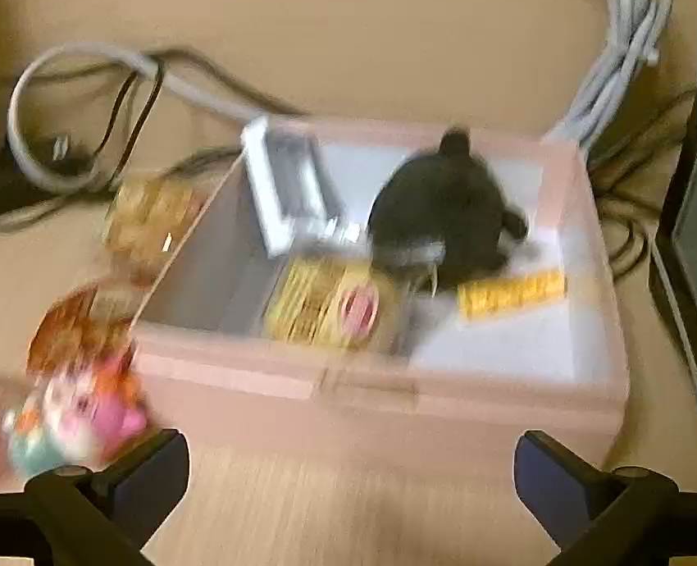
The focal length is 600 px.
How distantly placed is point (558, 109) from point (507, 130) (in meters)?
0.04

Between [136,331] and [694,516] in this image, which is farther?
[136,331]

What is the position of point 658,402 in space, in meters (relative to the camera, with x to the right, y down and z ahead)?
(0.159, 0.060, 0.281)

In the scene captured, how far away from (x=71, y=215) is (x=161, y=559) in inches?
11.13

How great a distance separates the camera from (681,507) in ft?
0.25

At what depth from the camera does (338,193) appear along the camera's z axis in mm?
388

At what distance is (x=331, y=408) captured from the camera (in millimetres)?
238

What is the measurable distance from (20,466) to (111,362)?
0.215 ft

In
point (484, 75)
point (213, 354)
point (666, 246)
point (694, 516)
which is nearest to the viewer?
point (694, 516)

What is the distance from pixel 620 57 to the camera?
314 millimetres

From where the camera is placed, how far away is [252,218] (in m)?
0.34

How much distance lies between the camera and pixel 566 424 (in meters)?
0.22

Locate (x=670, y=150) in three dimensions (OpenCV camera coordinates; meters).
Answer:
(0.210, -0.088, 0.356)

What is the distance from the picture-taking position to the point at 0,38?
0.41 metres

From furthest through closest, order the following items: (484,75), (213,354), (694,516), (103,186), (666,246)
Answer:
(103,186) > (484,75) > (666,246) > (213,354) > (694,516)

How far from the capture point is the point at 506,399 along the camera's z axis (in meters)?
0.22

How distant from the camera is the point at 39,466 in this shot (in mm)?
239

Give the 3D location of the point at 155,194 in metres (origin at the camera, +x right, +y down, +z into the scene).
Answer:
(-0.118, -0.055, 0.362)

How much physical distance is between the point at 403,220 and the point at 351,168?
0.252 feet

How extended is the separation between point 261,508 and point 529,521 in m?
0.11

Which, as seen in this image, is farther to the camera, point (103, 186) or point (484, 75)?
point (103, 186)

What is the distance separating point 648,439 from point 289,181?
0.778 feet
